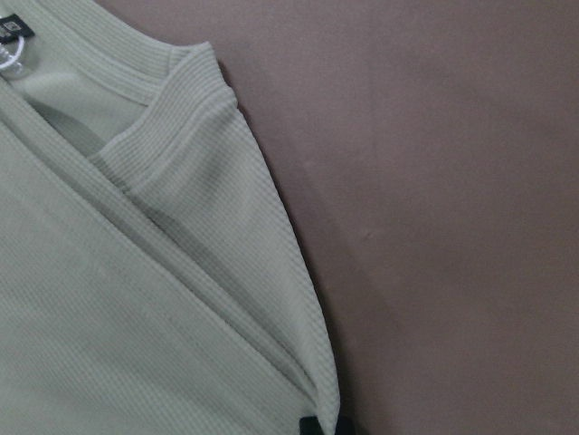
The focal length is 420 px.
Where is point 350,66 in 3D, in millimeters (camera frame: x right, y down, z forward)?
(22, -55, 154)

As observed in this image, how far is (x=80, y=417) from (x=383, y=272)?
5.63 inches

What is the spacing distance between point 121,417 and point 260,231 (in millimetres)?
98

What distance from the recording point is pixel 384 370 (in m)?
0.156

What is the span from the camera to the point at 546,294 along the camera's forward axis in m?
0.143

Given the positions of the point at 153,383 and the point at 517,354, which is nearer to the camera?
the point at 517,354

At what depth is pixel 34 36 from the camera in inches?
7.17

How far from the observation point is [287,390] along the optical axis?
0.158 metres

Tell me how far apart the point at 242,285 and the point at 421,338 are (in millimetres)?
70

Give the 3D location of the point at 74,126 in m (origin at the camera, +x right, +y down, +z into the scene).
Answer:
(-0.094, -0.039, 0.181)

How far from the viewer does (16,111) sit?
0.603 ft

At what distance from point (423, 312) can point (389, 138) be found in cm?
6.4

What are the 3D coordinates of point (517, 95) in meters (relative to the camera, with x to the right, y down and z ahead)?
(0.077, -0.041, 0.142)

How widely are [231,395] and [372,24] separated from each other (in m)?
0.150

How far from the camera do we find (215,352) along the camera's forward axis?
16.5 cm

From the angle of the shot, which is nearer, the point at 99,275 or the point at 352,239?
the point at 352,239

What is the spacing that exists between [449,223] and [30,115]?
0.180 m

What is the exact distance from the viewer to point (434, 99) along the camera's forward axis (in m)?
0.148

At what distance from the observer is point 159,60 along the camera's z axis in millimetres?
169

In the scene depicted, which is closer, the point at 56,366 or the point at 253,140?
the point at 253,140

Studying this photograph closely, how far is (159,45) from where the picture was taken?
16.9 cm
